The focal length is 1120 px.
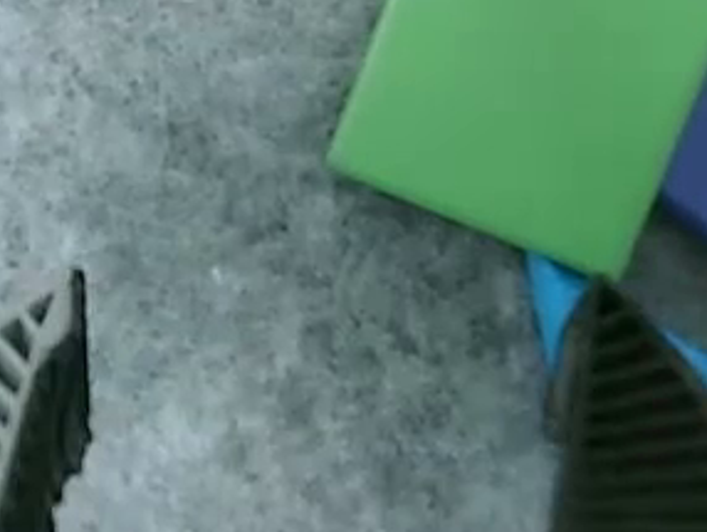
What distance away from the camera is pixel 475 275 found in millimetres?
142

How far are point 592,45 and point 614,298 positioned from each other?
0.027 m

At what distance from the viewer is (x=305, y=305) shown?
0.141 m

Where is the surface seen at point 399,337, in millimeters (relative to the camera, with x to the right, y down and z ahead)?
(5, 9, 143)

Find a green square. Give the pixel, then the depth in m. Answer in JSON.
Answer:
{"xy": [537, 82], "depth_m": 0.125}

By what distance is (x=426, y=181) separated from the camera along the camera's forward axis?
5.02 inches

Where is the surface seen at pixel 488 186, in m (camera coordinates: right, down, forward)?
(0.015, -0.009, 0.127)

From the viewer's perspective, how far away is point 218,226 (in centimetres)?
13.8

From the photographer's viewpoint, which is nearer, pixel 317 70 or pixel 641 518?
pixel 641 518

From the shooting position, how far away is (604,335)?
118mm

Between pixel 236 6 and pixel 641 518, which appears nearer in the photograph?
pixel 641 518

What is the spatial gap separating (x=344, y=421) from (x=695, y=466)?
5.2 centimetres

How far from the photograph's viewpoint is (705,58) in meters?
0.124

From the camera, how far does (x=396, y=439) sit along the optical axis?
14.5 cm

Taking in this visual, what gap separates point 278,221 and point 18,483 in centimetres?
5.3

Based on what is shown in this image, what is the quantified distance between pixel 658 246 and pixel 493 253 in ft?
0.065

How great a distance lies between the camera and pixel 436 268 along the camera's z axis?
141 mm
